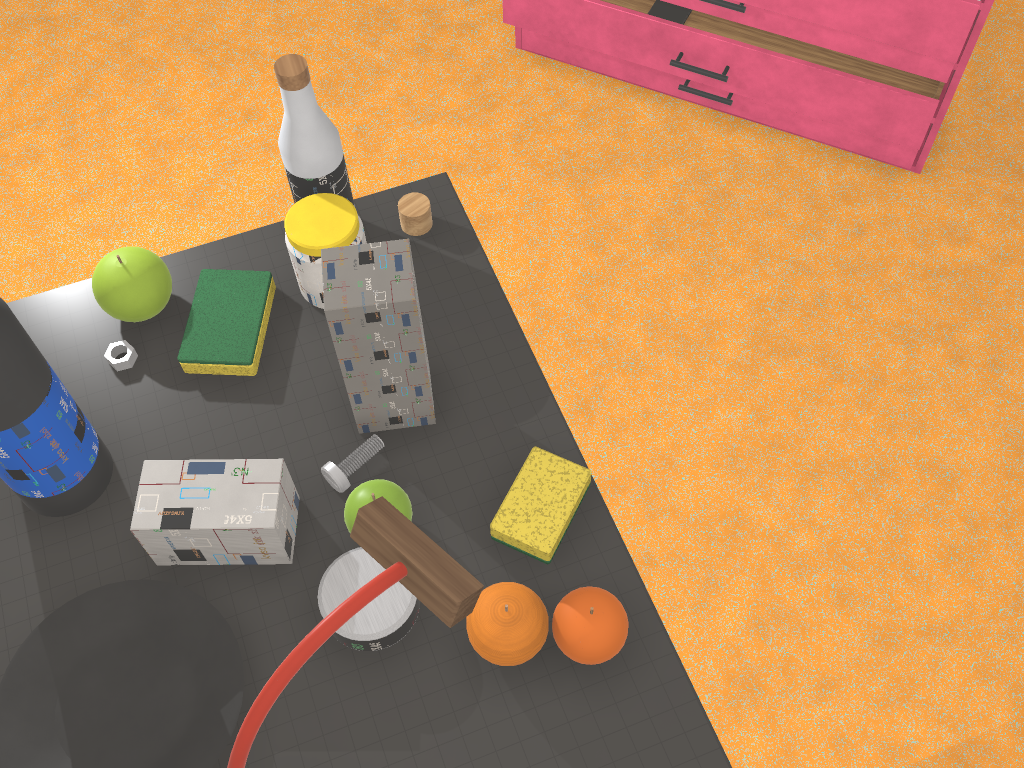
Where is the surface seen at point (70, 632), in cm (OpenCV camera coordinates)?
(-37.8, 21.3, 93.0)

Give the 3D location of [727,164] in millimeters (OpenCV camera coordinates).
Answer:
(423, -431, 2134)

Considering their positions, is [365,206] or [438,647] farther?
[365,206]

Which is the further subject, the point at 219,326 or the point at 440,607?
the point at 219,326

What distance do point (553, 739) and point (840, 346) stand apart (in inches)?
47.38

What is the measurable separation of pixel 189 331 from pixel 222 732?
40.0cm

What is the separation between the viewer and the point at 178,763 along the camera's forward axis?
0.87 meters

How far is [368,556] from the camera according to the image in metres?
0.94

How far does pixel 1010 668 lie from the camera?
159.4 centimetres

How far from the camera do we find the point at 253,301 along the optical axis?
1098 mm

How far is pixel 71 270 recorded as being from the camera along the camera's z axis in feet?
6.65

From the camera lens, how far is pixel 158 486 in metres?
0.93

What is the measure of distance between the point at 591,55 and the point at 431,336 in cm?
131.4

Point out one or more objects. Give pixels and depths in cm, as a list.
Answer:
- bottle (308, 136): 102.9 cm
- sponge (227, 322): 108.4 cm

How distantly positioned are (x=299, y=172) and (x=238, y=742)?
23.50 inches

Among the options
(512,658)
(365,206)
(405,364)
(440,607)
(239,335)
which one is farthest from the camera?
(365,206)

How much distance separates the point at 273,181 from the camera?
213.5 cm

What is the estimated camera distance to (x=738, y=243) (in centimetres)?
202.8
